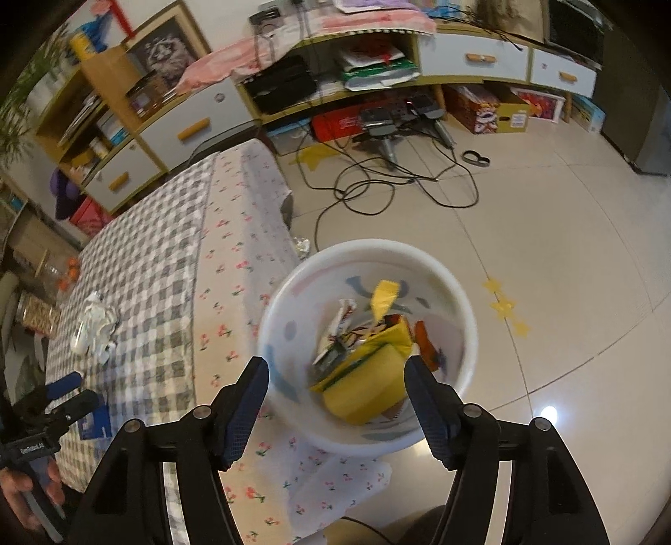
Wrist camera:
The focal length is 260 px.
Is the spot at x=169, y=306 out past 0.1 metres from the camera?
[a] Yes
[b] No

a

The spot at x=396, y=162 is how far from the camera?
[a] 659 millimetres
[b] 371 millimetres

a

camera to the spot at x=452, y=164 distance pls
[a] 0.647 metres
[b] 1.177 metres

a

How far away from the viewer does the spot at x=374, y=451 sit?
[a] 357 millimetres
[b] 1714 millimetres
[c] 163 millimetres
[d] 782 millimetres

c

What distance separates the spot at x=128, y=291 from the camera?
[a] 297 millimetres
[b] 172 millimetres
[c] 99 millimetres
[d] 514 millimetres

a

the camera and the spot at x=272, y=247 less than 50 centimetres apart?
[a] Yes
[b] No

a

